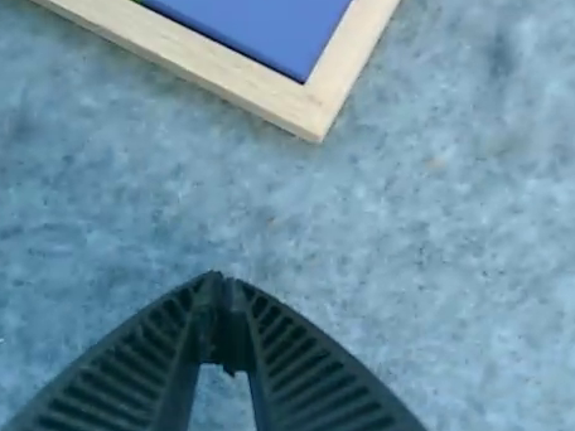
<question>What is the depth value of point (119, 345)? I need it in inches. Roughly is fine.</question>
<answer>4 in, roughly.</answer>
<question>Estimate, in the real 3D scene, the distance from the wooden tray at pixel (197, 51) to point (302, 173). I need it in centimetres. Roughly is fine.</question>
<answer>About 4 cm apart.</answer>
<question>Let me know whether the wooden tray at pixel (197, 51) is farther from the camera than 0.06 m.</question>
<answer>yes</answer>
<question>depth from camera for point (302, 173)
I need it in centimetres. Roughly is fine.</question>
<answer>14 cm.</answer>
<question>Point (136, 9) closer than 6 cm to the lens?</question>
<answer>no</answer>
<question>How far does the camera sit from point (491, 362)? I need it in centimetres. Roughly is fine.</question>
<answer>Somewhere near 14 cm.</answer>
